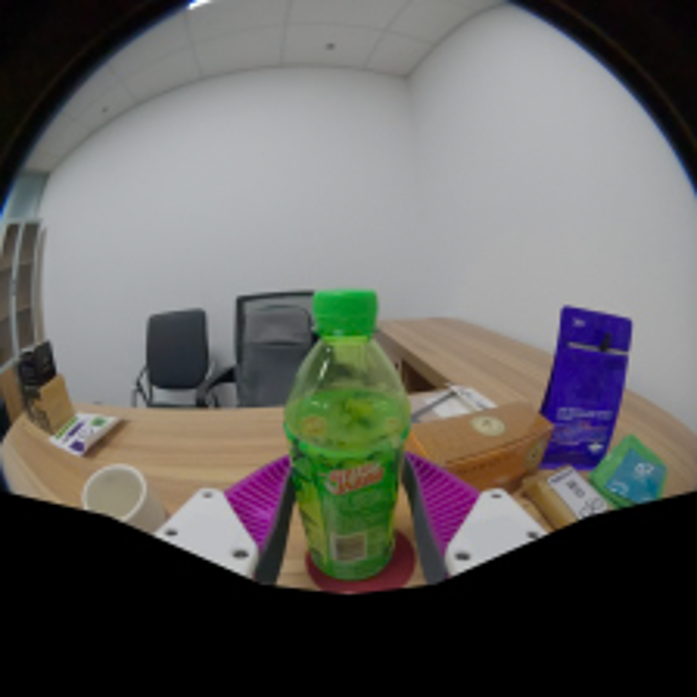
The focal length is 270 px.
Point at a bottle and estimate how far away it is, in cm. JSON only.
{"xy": [346, 409], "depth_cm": 10.4}
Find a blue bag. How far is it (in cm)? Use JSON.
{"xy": [577, 412], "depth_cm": 22.1}
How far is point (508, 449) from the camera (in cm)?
19.1
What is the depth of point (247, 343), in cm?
94.9
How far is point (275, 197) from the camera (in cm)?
130.2
